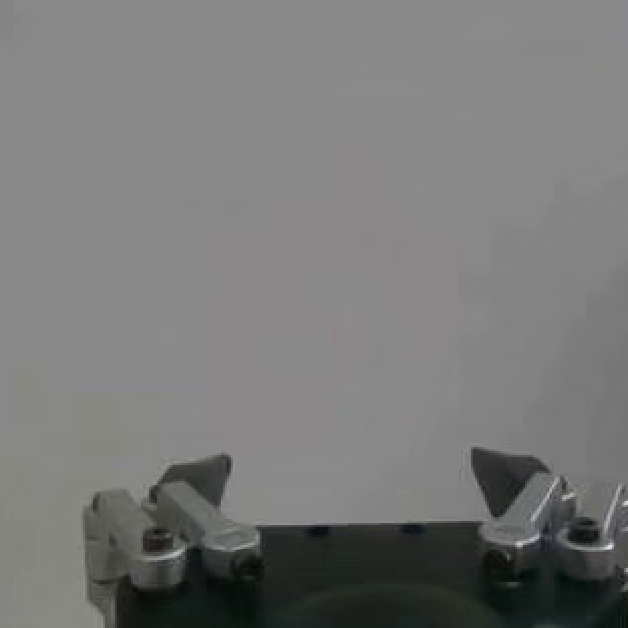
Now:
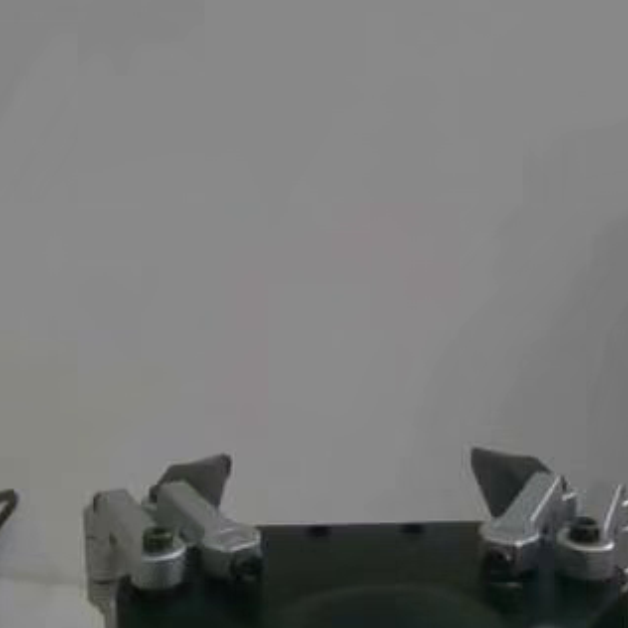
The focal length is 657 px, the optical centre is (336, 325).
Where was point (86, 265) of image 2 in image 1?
[52, 357]
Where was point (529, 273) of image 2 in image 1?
[516, 342]
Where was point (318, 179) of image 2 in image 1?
[291, 257]
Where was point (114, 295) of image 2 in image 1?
[81, 387]
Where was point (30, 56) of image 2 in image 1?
out of view
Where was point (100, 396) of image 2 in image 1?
[68, 494]
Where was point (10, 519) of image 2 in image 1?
out of view
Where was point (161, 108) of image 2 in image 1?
[127, 192]
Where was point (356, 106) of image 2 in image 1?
[327, 180]
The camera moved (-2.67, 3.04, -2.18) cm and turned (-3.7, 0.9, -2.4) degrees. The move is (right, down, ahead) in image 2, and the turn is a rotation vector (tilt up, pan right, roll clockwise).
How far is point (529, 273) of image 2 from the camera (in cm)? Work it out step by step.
Match in image 1: (516, 342)
Lens distortion: small
With the camera's turn undone = (516, 342) rotated by (3.7, -0.9, 2.4) degrees = (505, 307)
Parallax in y = 307 - 273 = 34 px
Pixels from centre = 307 - 325 = -18 px
Depth = (focal length · move down - pixels from centre · move ahead) / parallax = (657 · 3.04 - (-18) · (-2.18)) / 34 = (1997.28 - 39.24) / 34 = 1958.04 / 34 = 57.6 cm
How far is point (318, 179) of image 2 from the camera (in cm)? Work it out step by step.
Match in image 1: (291, 257)
Lens distortion: small
With the camera's turn undone = (291, 257) rotated by (3.7, -0.9, 2.4) degrees = (284, 212)
Parallax in x = 284 - 318 = -34 px
Pixels from centre = 284 - 336 = -52 px
Depth = (focal length · move right - pixels from centre · move ahead) / parallax = (657 · (-2.67) - (-52) · (-2.18)) / (-34) = (-1754.19 - 113.36) / (-34) = -1867.55 / (-34) = 54.9 cm
